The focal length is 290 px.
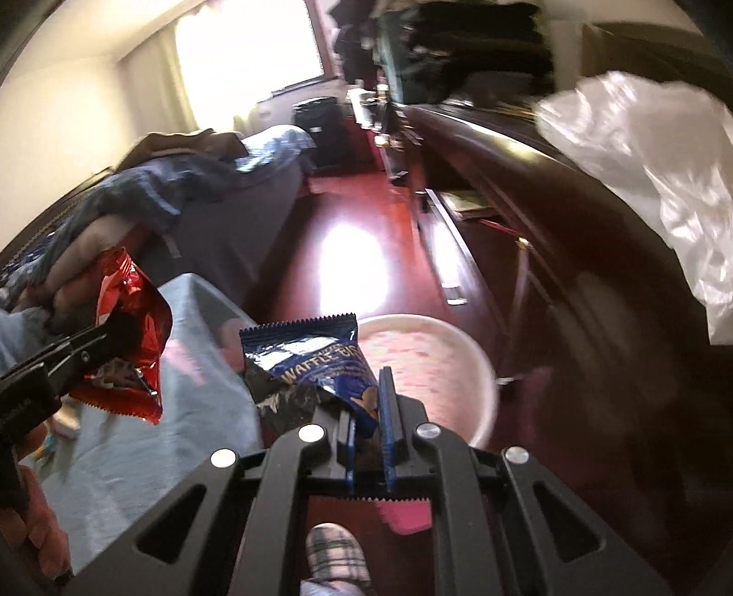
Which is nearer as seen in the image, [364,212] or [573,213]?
[573,213]

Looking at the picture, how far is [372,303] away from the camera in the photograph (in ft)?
3.48

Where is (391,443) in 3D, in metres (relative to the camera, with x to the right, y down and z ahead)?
(0.007, 0.042, 0.076)

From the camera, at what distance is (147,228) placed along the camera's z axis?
53.2 centimetres

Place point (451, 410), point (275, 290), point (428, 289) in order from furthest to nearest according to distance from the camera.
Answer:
point (275, 290) > point (428, 289) > point (451, 410)

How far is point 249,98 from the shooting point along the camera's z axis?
7.350ft

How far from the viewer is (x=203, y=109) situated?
2.23 metres

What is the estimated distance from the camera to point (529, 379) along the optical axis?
0.30 meters

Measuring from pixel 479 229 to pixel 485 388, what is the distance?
0.45 metres

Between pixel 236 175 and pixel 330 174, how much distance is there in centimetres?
175.8

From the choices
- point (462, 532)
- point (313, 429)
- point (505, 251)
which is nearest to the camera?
point (462, 532)

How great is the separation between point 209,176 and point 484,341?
34.66 inches

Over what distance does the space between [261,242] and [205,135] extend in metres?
0.52

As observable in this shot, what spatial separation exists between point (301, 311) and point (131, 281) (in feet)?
3.29

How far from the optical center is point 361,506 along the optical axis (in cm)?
53.0

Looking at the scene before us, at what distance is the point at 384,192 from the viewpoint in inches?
73.85

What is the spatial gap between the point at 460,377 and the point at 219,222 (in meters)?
0.85

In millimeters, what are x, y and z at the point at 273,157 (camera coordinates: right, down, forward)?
(-468, -705, 1265)

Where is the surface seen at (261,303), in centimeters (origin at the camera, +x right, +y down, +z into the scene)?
(-42.8, 2.1, 111.6)

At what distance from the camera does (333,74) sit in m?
2.23

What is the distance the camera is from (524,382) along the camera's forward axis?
311 millimetres

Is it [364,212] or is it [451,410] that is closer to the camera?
[451,410]

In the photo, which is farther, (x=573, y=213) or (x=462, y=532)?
(x=573, y=213)
